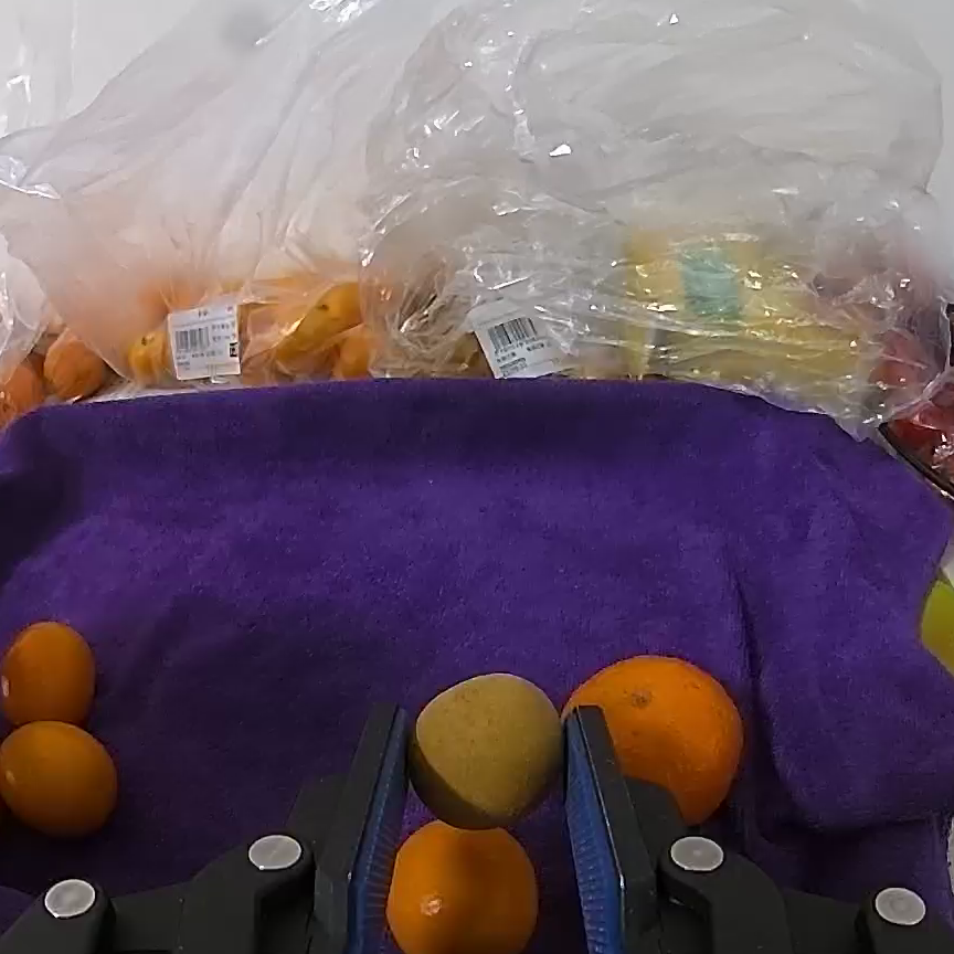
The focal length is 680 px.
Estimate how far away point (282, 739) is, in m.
0.175
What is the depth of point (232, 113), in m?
0.191
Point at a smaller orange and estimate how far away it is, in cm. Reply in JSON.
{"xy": [460, 893], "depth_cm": 11.7}
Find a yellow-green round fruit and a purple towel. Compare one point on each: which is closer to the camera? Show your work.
Yellow-green round fruit: at (487, 762), depth ≈ 10.4 cm
Purple towel: at (419, 508), depth ≈ 24.0 cm
Compare the depths: 10.4 < 24.0
Closer to the camera: yellow-green round fruit
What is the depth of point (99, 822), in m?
0.148
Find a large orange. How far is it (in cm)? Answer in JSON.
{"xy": [666, 729], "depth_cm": 13.5}
